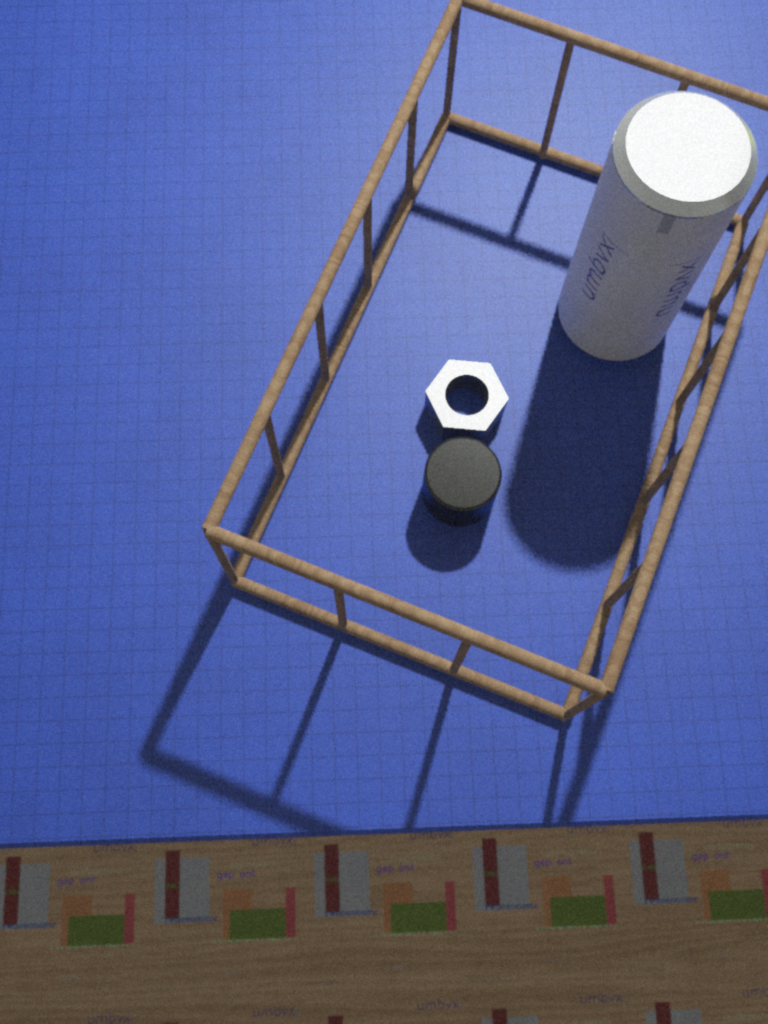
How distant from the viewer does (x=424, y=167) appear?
0.549m

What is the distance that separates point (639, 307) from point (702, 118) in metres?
0.085

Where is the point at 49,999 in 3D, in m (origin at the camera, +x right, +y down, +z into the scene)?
(-0.392, 0.571, 1.315)

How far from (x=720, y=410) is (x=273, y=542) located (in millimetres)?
215

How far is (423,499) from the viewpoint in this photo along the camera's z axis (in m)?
0.504

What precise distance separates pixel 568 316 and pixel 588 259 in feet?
0.169

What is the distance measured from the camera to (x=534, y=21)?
475 millimetres

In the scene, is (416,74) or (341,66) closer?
(416,74)

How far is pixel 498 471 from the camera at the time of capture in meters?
0.482

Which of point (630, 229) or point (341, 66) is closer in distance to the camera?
point (630, 229)

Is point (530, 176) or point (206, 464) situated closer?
point (206, 464)

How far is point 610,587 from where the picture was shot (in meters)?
0.491

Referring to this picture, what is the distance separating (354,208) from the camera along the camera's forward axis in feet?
1.473

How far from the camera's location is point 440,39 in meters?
0.472

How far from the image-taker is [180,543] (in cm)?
50.1

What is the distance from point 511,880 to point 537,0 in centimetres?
105.3

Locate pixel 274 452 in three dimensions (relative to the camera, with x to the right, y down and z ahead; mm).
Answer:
(-46, -25, 467)
